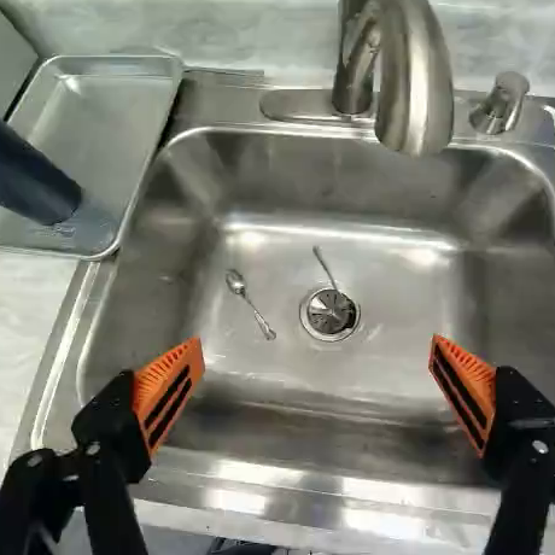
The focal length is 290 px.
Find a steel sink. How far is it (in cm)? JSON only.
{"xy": [399, 266], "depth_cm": 55.7}
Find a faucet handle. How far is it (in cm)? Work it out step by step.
Position in the image: (502, 101)
Opposite edges: (488, 95), (518, 116)
Size in pixels = sqrt((518 - 488)^2 + (116 - 95)^2) = 37 px
Physical size ≈ 4.6 cm
Depth = focal length * physical size / size in pixels = 290 * 4.6 / 37 = 36.1 cm
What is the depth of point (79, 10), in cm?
39.1
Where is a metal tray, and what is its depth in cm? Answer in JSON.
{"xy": [103, 101], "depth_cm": 43.2}
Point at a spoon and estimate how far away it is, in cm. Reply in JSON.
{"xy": [239, 285], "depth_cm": 54.7}
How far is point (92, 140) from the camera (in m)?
0.41
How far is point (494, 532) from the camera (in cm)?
8.0
